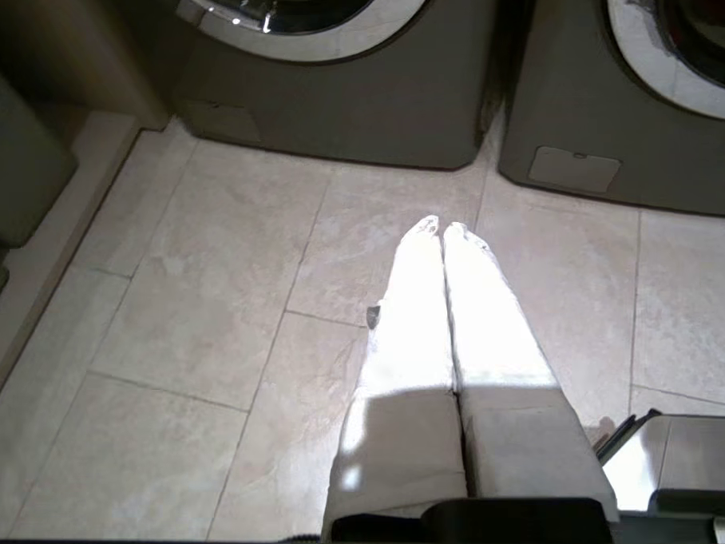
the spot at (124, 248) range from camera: 1167 mm
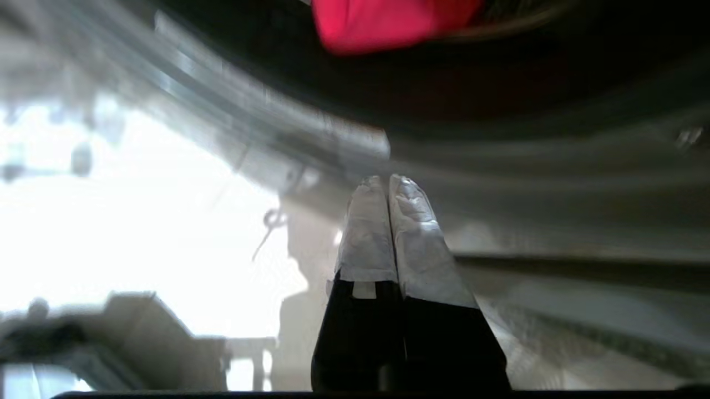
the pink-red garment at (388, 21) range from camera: 273 mm
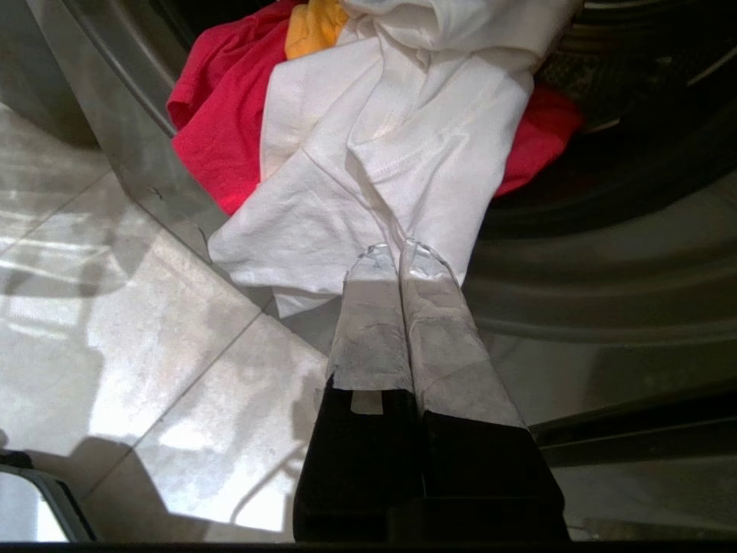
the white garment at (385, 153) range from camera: 323 mm
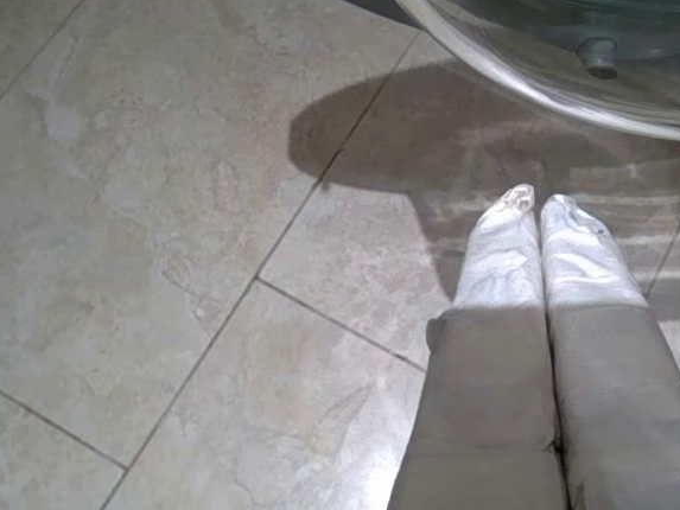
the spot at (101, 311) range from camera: 785 mm
